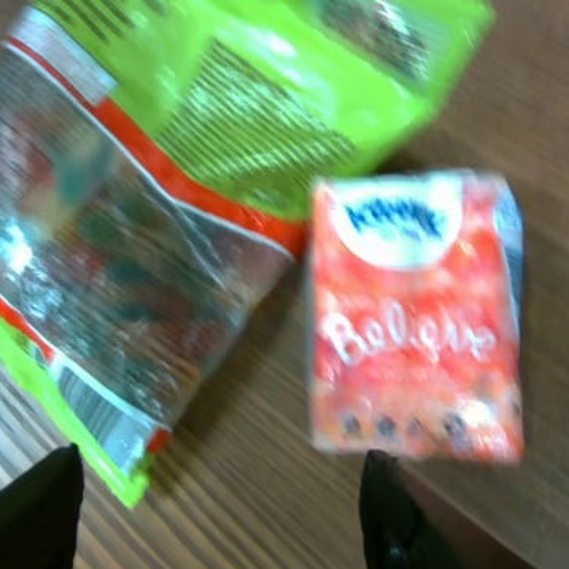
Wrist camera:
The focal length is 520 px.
Q: From the tips of the fingers, how far forward along the approach axis is the green snack bag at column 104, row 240?
[A] 0.034 m [B] 0.052 m [C] 0.078 m
A: C
Q: how far left-right is the green snack bag relative to the hand
[A] left: 0.036 m [B] right: 0.036 m
A: A
Q: wrist view, how much up or down to line the jaws with the green snack bag?
A: up: 0.017 m
